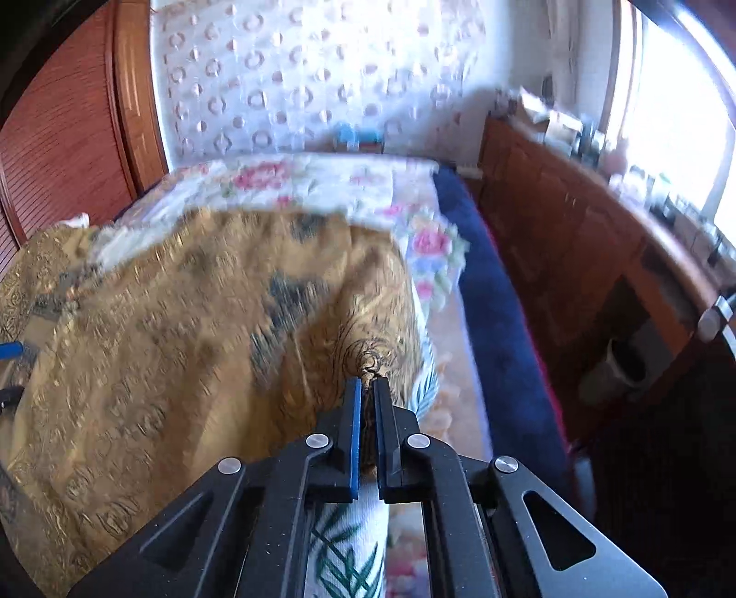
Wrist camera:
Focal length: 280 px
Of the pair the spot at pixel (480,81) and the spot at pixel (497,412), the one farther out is the spot at pixel (480,81).
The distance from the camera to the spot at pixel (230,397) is 13.0cm.
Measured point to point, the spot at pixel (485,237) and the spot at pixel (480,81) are 140.8cm apart.
